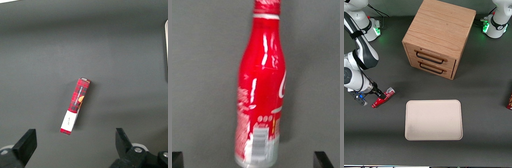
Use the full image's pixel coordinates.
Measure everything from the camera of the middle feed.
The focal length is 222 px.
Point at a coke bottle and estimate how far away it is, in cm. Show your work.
Pixel: (260, 91)
Edge pixels: (237, 80), (284, 84)
Span in pixels = sqrt((284 - 237)**2 + (84 - 80)**2) = 47 px
Actual span ~ 4.5 cm
Depth = focal length * actual span / span in pixels = 222 * 4.5 / 47 = 21.3 cm
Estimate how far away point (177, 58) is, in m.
0.261
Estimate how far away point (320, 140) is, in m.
0.284
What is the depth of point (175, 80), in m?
0.267
